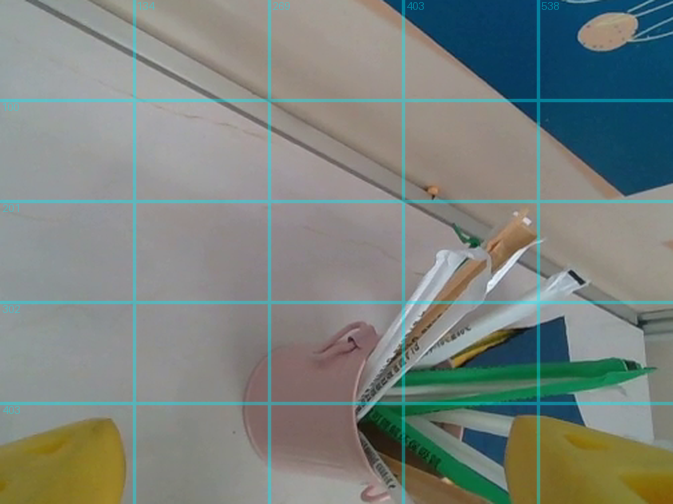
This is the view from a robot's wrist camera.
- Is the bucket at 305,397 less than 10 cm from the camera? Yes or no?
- no
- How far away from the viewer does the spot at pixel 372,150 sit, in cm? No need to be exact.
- 52 cm
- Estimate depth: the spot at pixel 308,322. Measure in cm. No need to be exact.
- 42 cm
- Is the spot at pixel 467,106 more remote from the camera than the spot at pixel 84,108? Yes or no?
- yes
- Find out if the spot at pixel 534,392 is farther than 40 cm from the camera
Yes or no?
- no
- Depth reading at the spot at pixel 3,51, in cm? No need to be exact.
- 31 cm
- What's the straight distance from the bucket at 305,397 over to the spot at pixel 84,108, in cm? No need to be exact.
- 23 cm
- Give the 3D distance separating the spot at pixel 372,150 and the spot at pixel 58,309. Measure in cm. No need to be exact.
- 32 cm
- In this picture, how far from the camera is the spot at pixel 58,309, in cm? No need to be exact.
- 30 cm
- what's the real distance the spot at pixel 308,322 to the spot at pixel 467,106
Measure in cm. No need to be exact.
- 23 cm
